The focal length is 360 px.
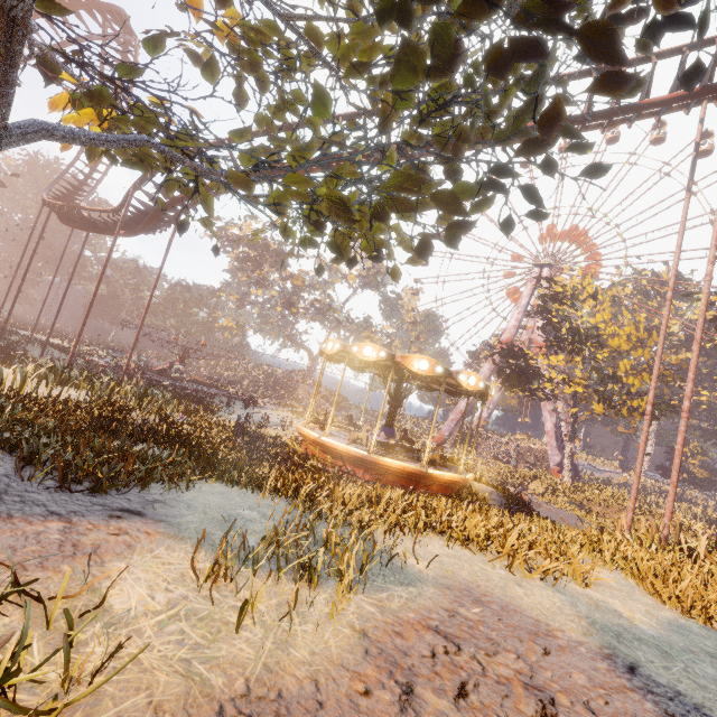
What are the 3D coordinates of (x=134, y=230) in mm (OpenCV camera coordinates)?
(-11991, -6882, 19234)

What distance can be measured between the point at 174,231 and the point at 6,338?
59.6ft

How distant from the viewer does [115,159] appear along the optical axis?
2.64 meters

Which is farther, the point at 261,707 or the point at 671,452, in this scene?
the point at 671,452

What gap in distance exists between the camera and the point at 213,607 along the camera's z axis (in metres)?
2.70

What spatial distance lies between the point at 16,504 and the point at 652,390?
15473 mm

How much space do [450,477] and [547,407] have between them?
1330 inches

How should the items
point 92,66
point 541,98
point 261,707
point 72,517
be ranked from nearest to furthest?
point 261,707 < point 541,98 < point 92,66 < point 72,517

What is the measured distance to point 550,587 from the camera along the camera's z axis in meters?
4.97

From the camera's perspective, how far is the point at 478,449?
157 ft

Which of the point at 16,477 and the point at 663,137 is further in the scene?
the point at 663,137

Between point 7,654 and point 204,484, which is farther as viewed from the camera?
point 204,484

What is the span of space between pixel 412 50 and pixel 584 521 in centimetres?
2764

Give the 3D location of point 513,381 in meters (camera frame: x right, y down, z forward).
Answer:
(14.07, 2.08, 32.50)

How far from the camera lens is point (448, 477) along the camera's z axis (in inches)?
502

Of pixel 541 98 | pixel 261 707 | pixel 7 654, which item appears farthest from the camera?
pixel 541 98

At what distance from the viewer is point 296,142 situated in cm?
149

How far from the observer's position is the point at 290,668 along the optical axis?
2.33m

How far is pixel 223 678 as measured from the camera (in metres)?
2.12

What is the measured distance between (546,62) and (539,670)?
4.81 meters

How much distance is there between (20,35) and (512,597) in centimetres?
588

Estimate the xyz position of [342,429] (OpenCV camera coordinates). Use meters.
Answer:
(-0.86, 3.77, 18.98)

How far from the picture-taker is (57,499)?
3619 millimetres
